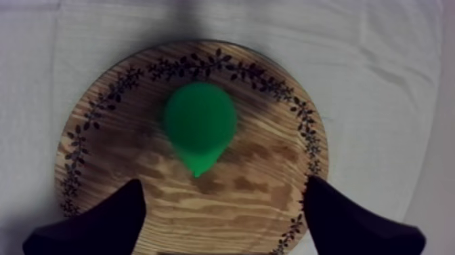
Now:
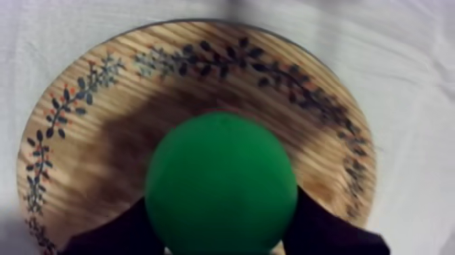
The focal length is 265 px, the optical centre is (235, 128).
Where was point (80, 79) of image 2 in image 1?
[110, 84]
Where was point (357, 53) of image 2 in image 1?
[296, 50]
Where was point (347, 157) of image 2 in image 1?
[300, 124]
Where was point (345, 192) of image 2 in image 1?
[305, 152]
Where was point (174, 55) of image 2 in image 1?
[175, 64]
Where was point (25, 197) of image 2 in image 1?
[62, 183]
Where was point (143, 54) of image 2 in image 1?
[155, 65]
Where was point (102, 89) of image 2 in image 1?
[127, 90]
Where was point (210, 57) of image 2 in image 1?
[198, 64]
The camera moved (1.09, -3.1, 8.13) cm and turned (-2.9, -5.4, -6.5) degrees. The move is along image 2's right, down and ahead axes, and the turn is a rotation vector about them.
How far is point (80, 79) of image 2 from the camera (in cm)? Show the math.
Same point in image 1: (110, 84)
Lens distortion: too large to triangulate
Estimated depth ≈ 14.2 cm
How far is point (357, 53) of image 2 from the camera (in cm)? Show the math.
Same point in image 1: (296, 50)
Lens distortion: too large to triangulate
Estimated depth ≈ 16.8 cm
